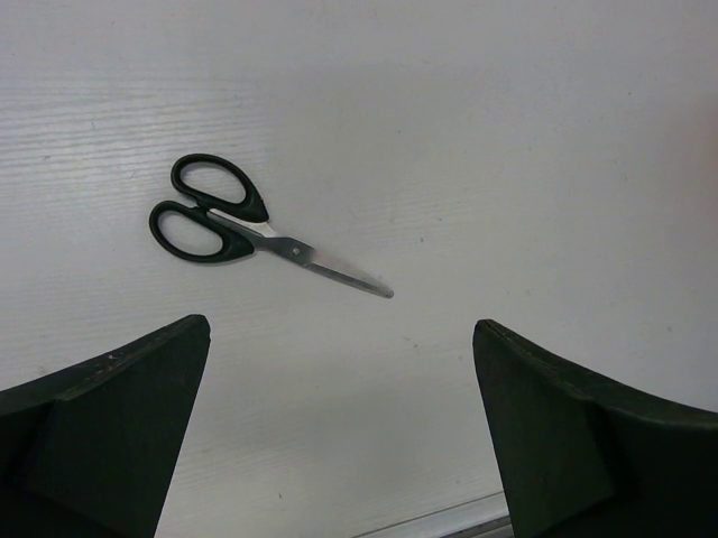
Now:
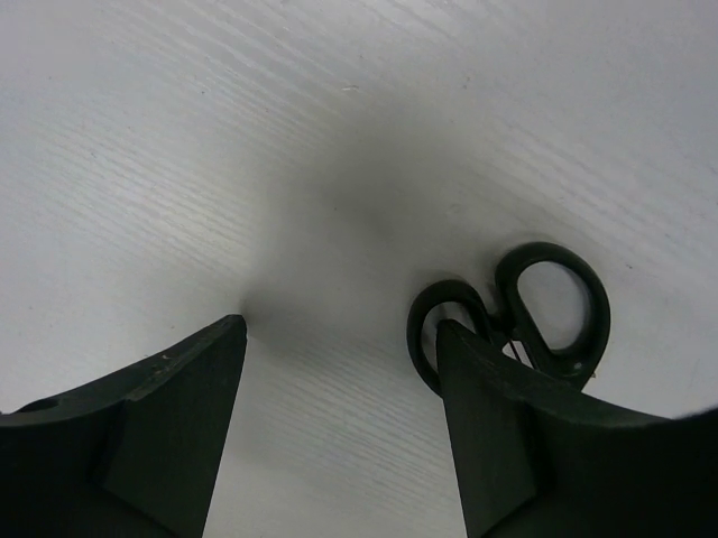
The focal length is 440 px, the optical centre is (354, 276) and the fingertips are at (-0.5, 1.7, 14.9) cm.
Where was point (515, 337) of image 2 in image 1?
[210, 208]
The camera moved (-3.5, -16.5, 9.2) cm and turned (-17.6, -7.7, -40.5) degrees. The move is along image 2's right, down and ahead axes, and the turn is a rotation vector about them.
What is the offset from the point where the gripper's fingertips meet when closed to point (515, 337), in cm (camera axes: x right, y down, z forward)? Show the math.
In image 1: (210, 208)
Lens distortion: small
With the camera's turn undone = (210, 208) rotated by (17.6, 7.7, 40.5) degrees = (390, 4)
Shift in y = 4 - 337 = -333 px
Pixels from centre = 4 - 276 = -272 px
Depth = (focal length * move down - pixels from centre * move ahead) / shift = (440 * (-16.5) - (-272) * 9.2) / (-333) = (-7260 - (-2502.4)) / (-333) = -4757.6 / (-333) = 14.3 cm
Right of the camera = (x - centre x) * depth / focal length = (515 - 354) * 14.3 / 440 = 5.2 cm
Down from the camera = (y - centre y) * depth / focal length = (337 - 276) * 14.3 / 440 = 2.0 cm
Offset = (right, down, depth) - fingertips = (5.2, 2.0, 14.3) - (-0.5, 1.7, 14.9) = (5.7, 0.3, -0.6) cm
If I closed now, would that point be between the fingertips? no
